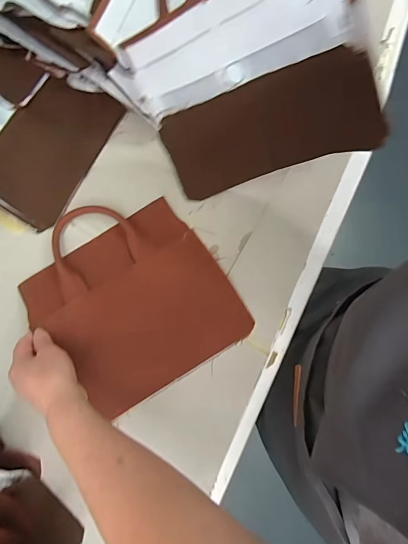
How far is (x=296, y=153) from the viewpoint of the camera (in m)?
0.449

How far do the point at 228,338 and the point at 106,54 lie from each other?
0.396m

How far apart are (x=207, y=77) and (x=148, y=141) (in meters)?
0.143

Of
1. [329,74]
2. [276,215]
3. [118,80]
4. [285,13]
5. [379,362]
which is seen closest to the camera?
[379,362]

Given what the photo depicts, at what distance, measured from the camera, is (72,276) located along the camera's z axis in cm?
45.2

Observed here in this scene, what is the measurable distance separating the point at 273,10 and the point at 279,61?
0.154 ft

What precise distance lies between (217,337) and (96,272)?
0.588 feet

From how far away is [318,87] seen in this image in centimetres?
37.6

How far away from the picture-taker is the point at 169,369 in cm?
46.4

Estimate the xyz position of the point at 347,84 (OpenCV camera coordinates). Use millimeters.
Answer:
(142, -193, 370)

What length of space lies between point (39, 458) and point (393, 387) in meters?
0.412

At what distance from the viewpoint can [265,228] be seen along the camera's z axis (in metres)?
0.501

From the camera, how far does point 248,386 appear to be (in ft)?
1.558

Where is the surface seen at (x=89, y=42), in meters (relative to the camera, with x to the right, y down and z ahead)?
(-0.144, -0.287, 0.408)

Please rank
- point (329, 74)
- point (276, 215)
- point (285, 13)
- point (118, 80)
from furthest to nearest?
point (276, 215)
point (118, 80)
point (329, 74)
point (285, 13)

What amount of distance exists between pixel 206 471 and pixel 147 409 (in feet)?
0.333

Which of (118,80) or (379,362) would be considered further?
(118,80)

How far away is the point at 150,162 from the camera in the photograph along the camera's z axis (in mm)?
494

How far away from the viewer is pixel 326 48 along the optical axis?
0.342m

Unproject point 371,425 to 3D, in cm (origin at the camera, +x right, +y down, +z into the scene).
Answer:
(9.8, 9.1, 23.5)

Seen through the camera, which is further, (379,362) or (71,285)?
(71,285)

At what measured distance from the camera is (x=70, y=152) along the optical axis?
0.505 meters

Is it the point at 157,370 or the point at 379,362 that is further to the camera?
the point at 157,370
